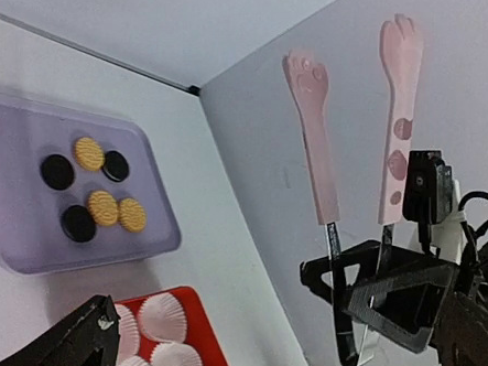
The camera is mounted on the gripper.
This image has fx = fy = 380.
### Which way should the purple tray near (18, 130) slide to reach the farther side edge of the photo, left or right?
right

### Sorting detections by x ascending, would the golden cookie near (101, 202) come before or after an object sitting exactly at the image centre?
before

